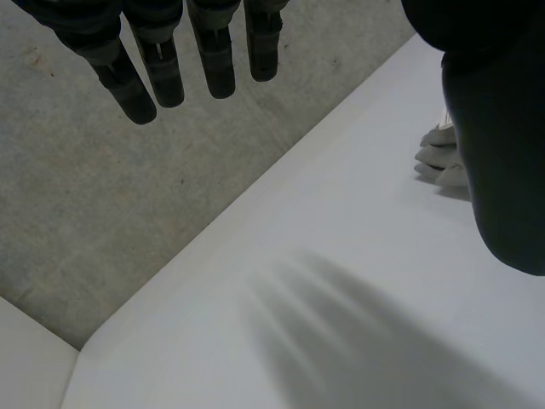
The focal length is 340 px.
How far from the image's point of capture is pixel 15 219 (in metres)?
0.57

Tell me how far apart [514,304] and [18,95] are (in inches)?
27.52

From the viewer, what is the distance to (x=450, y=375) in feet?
0.57

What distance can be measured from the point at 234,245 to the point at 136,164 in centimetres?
26.7

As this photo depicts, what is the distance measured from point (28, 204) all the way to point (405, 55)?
30.59 inches

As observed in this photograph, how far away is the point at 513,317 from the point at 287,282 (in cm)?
20.1

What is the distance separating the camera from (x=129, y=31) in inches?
22.94

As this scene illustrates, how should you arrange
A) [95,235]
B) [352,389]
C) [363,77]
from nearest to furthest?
[352,389]
[95,235]
[363,77]

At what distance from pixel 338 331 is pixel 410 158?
0.21 metres

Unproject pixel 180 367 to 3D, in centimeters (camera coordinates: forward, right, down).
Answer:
(34.9, -9.7, 16.8)

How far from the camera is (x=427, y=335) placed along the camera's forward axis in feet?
0.65

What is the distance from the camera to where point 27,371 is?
0.49 metres

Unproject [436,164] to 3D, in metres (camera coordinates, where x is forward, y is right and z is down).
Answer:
(0.309, 0.152, -0.039)

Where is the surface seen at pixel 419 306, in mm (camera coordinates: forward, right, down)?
(219, 96, 65)

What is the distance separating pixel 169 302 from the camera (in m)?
0.50

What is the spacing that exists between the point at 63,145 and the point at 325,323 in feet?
1.80

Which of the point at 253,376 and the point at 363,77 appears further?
the point at 363,77

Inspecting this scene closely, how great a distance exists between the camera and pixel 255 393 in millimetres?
254

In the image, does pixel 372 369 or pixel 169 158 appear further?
pixel 169 158

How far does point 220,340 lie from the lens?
34.0cm

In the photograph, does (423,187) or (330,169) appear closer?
(423,187)

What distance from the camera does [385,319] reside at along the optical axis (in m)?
0.23

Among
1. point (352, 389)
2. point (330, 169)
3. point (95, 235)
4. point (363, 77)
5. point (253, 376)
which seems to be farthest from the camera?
point (363, 77)
